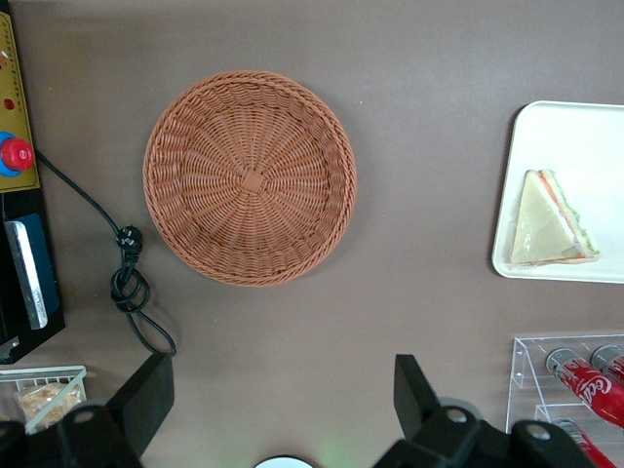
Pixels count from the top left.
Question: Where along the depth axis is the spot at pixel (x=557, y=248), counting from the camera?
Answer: 501 mm

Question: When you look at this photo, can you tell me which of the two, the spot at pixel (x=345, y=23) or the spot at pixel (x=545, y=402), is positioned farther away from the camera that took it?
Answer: the spot at pixel (x=545, y=402)

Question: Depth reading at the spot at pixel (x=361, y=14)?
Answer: 517 mm

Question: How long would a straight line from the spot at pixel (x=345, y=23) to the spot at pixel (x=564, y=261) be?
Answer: 445 mm

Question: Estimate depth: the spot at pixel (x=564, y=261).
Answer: 516 mm

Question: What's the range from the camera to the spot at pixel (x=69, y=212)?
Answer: 582 mm

